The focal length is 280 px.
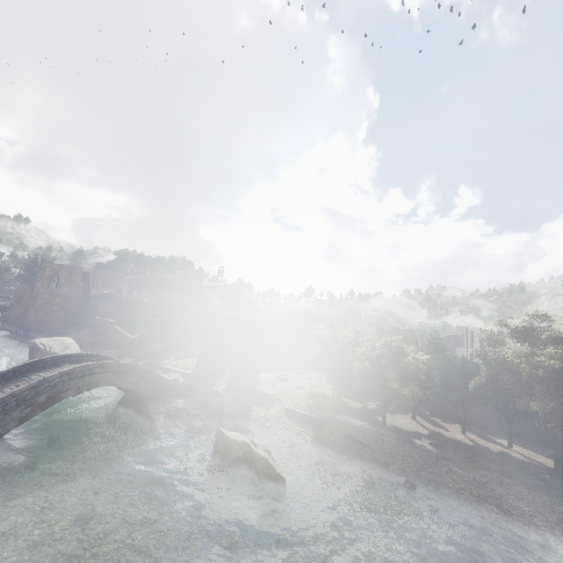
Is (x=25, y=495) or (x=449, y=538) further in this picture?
(x=449, y=538)

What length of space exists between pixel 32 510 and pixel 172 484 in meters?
6.04

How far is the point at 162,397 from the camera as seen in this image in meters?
22.8

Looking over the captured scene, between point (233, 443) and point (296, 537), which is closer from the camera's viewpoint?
point (296, 537)

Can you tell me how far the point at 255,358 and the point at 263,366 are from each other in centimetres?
1208

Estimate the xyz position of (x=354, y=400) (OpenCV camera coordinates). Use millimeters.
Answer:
(8635, 14013, 33094)

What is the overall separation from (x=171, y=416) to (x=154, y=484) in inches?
260

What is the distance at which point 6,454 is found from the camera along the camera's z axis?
45.9 feet

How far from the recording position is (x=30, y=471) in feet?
46.3

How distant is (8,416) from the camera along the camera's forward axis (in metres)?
14.6

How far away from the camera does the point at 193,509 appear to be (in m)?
13.9

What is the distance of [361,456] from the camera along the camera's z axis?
20.8 metres

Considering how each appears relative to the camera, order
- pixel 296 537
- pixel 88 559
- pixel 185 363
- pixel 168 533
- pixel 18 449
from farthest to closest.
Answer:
pixel 185 363 → pixel 18 449 → pixel 296 537 → pixel 168 533 → pixel 88 559

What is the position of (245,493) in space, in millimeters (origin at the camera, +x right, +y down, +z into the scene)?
(-2035, 12084, 16078)

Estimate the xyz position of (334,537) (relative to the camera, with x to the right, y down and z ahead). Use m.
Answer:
(2.61, 12.57, 13.80)

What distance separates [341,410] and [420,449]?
7.71 meters

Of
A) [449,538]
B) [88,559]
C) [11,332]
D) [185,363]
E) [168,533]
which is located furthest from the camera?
[11,332]

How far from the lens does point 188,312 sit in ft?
149

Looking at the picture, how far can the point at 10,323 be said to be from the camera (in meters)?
48.2

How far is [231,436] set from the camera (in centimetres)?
1747

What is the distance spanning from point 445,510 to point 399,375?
415 inches

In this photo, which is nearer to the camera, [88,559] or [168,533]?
[88,559]

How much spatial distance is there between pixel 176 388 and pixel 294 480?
1209 cm
